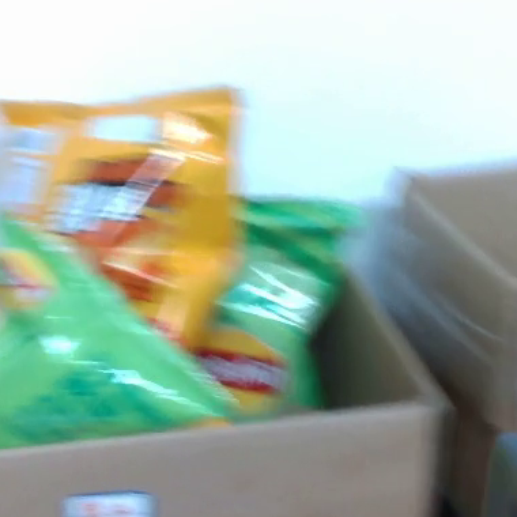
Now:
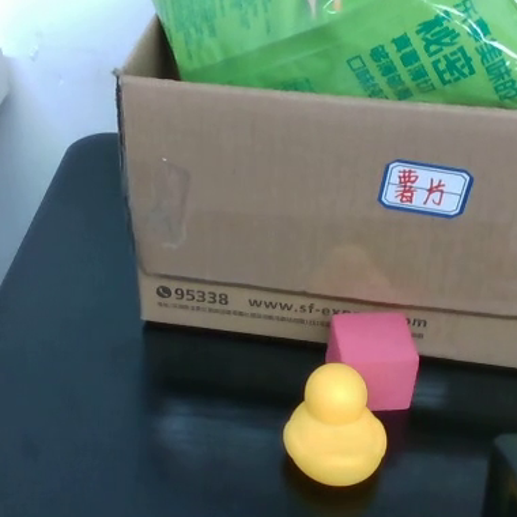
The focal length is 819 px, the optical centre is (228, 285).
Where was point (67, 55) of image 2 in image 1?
out of view
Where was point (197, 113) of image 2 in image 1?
out of view
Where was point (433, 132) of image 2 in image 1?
[103, 466]
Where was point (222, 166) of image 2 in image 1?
out of view
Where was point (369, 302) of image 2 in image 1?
out of view
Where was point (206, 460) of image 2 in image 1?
out of view
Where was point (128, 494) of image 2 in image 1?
out of view
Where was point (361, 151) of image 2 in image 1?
[40, 496]
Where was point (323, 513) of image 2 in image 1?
out of view
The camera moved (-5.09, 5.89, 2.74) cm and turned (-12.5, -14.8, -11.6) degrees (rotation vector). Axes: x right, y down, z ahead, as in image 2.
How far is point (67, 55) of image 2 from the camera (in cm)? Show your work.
Same point in image 1: out of view, so can't triangulate
Depth ≈ 57.9 cm
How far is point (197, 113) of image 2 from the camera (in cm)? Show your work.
Same point in image 1: out of view, so can't triangulate
Depth ≈ 35.2 cm
